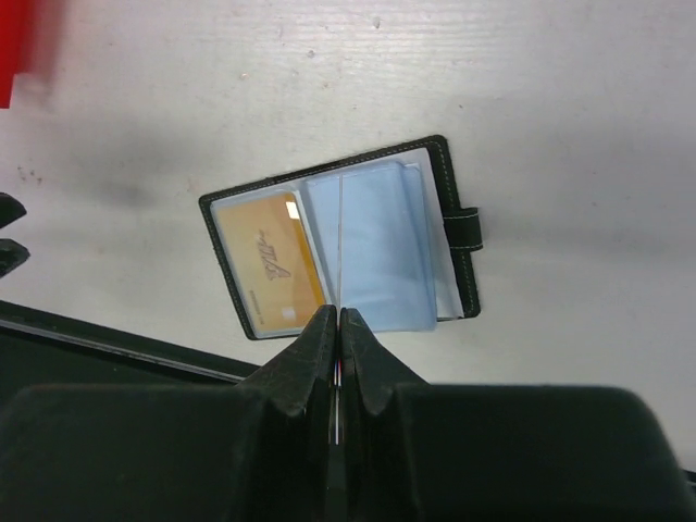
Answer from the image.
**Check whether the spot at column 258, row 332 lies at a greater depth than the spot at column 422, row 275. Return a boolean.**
True

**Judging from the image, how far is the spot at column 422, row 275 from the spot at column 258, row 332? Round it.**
Somewhere around 12 centimeters.

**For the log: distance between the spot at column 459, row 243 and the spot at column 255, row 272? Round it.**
13 centimeters

